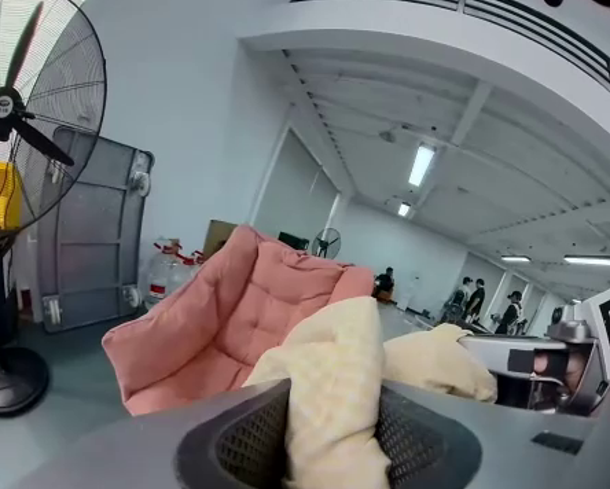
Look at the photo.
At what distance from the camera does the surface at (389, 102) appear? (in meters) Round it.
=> Around 2.1 m.
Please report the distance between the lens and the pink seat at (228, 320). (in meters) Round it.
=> Around 0.8 m.
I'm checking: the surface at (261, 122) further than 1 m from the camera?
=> Yes.
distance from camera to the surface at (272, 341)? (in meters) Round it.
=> Around 0.8 m.
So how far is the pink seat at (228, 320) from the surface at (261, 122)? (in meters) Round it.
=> Around 2.3 m.
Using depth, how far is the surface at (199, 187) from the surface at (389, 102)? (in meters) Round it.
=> Around 2.3 m.
